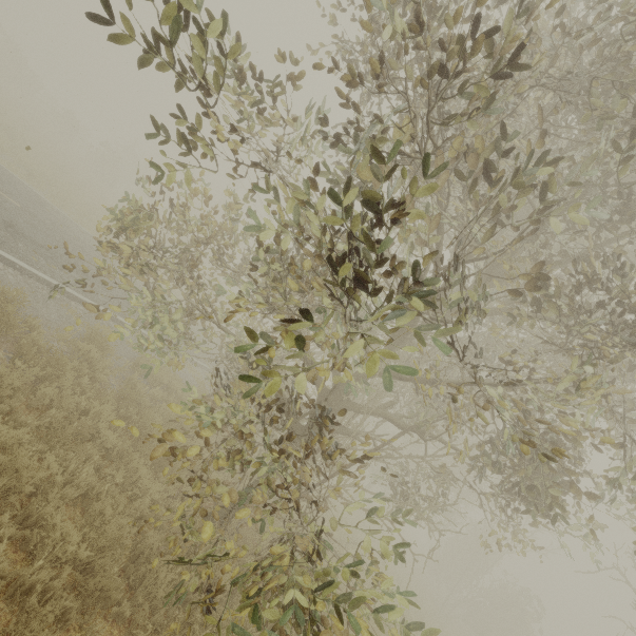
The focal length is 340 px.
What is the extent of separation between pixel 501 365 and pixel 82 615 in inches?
401

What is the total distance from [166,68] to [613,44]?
16.6ft

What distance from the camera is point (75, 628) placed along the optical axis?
3981mm

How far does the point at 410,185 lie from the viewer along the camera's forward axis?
2.30 metres

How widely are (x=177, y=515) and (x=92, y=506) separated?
290cm

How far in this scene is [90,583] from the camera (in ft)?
12.6

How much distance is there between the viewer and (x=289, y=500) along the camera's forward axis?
401 cm

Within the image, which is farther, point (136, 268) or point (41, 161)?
point (41, 161)

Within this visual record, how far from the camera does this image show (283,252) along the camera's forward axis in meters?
4.45

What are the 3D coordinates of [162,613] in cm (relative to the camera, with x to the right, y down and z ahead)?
(-224, 427, 489)

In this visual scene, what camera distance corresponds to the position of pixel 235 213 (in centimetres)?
679

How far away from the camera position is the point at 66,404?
6083 millimetres

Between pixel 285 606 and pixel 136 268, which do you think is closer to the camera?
pixel 285 606

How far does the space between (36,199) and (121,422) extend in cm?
1384

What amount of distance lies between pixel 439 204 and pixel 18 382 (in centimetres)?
750

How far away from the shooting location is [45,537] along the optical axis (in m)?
4.18

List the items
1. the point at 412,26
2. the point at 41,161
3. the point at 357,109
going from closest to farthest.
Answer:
the point at 412,26, the point at 357,109, the point at 41,161

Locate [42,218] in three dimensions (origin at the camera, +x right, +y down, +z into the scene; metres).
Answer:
(-9.38, -3.38, 11.72)

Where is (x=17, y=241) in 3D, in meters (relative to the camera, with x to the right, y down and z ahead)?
(-7.87, -2.02, 9.01)

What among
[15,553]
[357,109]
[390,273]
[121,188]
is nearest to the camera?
[390,273]

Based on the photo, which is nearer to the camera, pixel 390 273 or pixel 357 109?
pixel 390 273

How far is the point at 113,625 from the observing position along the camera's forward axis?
436 cm
